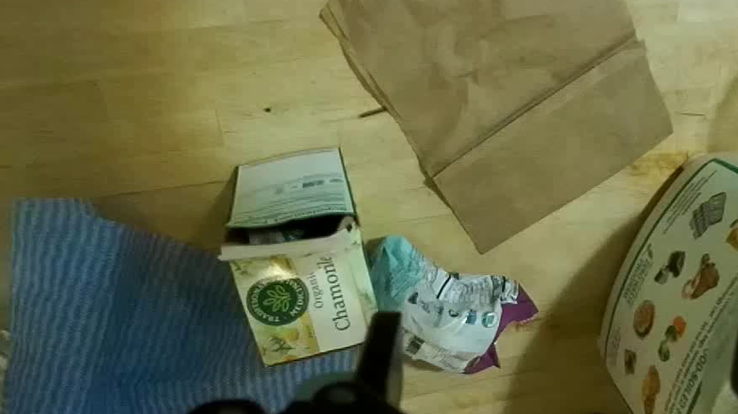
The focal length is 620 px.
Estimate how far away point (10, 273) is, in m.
0.373
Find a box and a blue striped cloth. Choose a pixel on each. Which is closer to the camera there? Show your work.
Box: at (293, 255), depth: about 31.2 cm
Blue striped cloth: at (135, 350), depth: about 40.3 cm
Comparison: 31.2 < 40.3
Closer: box
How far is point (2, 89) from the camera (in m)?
0.348
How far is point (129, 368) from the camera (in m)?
0.402
